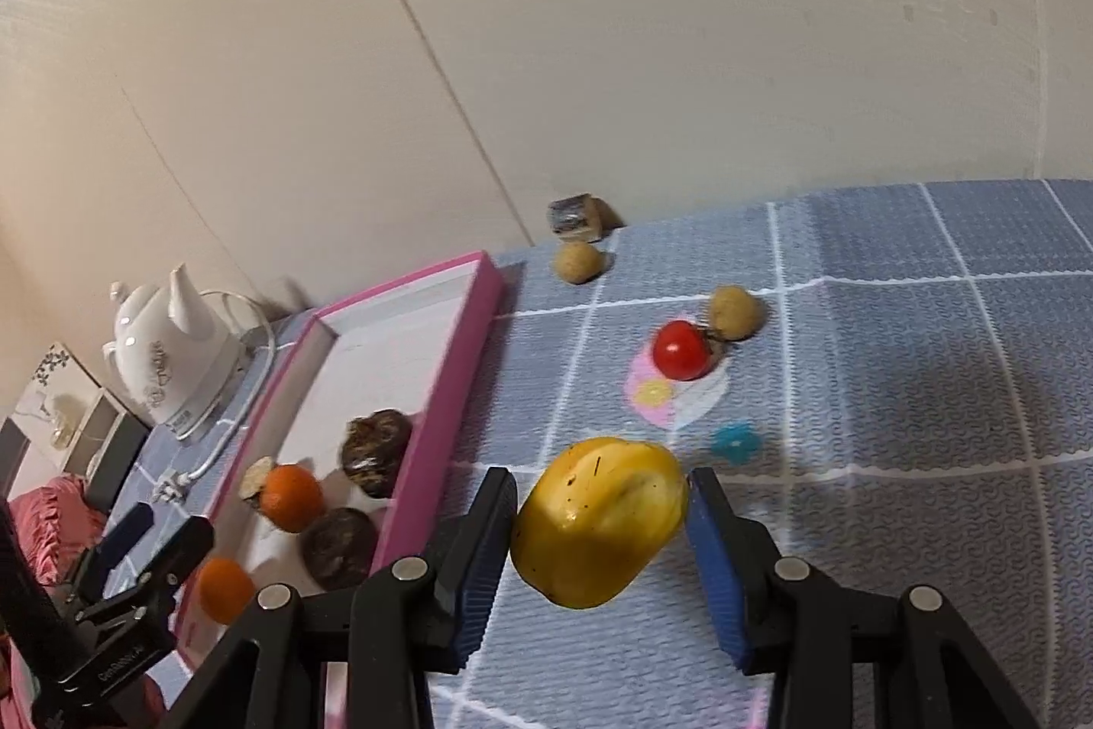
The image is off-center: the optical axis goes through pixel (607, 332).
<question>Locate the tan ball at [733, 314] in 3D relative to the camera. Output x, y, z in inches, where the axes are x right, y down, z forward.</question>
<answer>(2.3, -0.7, 7.9)</answer>
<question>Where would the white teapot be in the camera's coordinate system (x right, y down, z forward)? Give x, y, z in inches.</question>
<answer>(-16.9, 0.0, 14.3)</answer>
